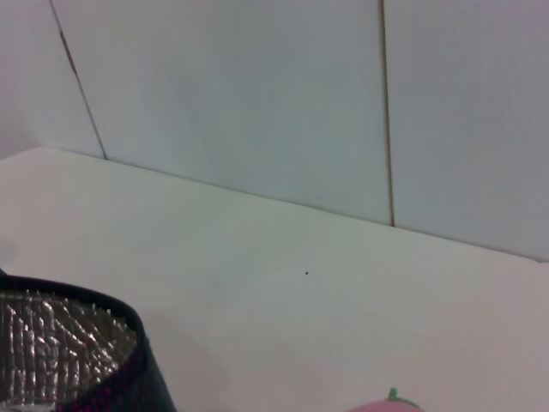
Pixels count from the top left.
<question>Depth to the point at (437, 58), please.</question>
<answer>33.4 cm</answer>
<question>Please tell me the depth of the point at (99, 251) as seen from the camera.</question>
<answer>47.0 cm</answer>
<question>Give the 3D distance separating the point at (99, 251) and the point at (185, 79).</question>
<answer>17.5 cm</answer>
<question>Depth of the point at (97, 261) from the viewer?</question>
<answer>45.4 cm</answer>
